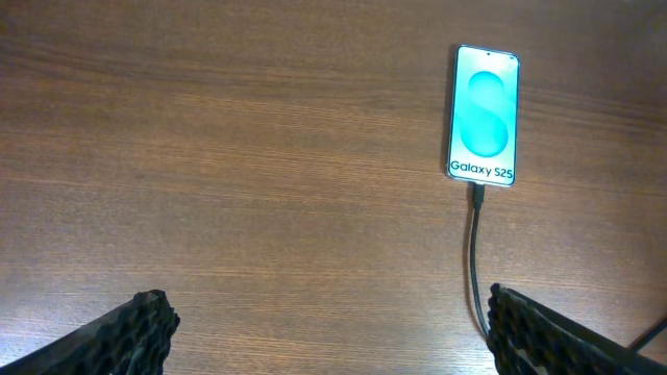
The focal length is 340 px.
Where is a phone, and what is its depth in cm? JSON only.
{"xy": [485, 98], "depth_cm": 34.8}
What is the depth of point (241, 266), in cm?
29.8
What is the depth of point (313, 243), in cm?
30.9
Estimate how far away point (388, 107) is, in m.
0.341
